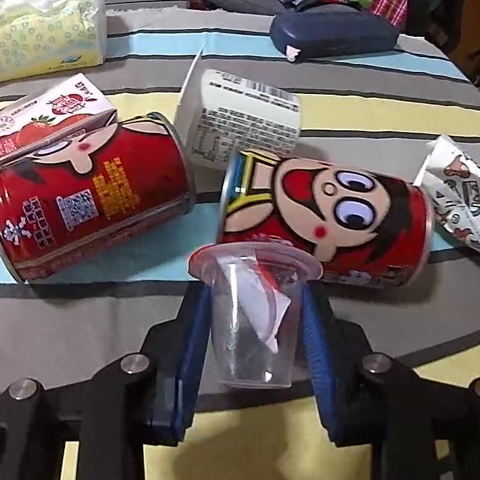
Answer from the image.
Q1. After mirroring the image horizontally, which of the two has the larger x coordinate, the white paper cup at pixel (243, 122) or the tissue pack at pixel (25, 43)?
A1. The tissue pack.

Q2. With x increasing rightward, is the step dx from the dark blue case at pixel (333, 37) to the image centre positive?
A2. No.

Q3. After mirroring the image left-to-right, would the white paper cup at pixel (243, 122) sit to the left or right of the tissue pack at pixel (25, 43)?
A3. Left.

